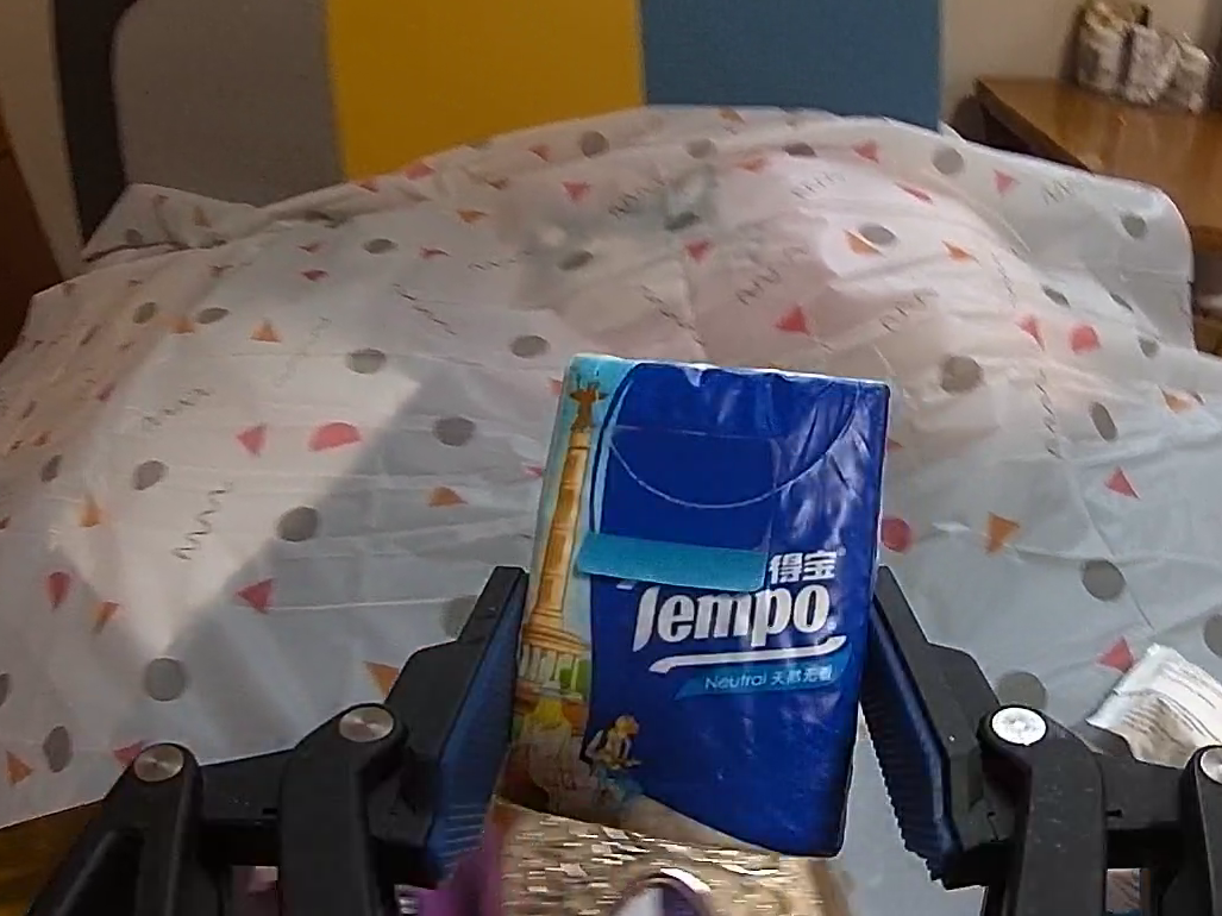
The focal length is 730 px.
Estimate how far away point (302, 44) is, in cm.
73.9
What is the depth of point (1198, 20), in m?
1.020
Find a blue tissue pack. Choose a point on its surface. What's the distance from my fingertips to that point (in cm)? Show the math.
Where the fingertips would meet: pixel (685, 578), depth ≈ 13.1 cm
Blue tissue pack: pixel (690, 660), depth ≈ 9.3 cm
Forward = object depth − fingertip depth = 9.3 − 13.1 = -3.8 cm
Right of the fingertips ≈ 0.1 cm
Down from the fingertips ≈ 0.2 cm
Distance = √(forward² + right² + down²) = √((-3.8)² + 0.1² + 0.2²) = 3.8 cm
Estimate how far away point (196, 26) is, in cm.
71.7
